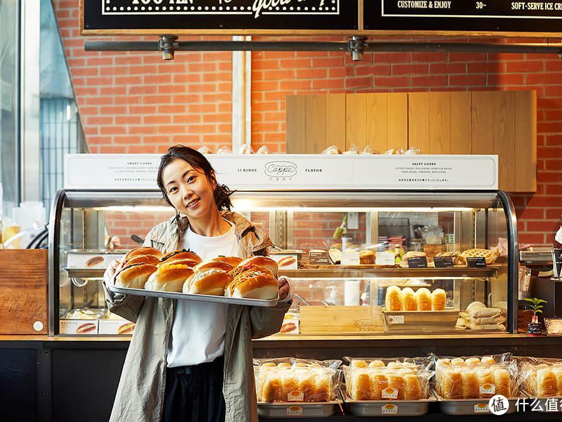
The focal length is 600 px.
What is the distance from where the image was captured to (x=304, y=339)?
2.85 m

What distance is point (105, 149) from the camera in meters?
4.92

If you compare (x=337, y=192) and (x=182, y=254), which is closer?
(x=182, y=254)

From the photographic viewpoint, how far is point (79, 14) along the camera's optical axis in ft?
8.21

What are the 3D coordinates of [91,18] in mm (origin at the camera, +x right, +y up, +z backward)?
(-788, 804, -2505)

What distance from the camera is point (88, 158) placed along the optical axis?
300cm

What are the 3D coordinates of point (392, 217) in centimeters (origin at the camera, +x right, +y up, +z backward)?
(57, -4, -308)

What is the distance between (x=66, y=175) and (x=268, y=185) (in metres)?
1.01

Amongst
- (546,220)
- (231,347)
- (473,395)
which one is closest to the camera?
(231,347)

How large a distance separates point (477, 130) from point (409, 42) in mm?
1989

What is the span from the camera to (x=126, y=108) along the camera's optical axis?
4900mm

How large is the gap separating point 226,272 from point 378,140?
106 inches

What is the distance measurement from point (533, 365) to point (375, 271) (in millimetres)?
853

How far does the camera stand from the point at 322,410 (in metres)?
2.65

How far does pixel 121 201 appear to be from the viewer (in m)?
3.03

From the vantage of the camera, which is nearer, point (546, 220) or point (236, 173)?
point (236, 173)

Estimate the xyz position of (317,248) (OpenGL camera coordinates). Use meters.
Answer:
(0.19, -0.19, -3.14)

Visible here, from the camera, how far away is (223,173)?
301 cm

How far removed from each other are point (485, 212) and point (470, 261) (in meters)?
0.26

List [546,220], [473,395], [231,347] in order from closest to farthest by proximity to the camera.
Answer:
1. [231,347]
2. [473,395]
3. [546,220]

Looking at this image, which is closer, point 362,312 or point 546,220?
point 362,312

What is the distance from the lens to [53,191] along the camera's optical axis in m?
5.02

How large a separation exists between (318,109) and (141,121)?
4.97 feet
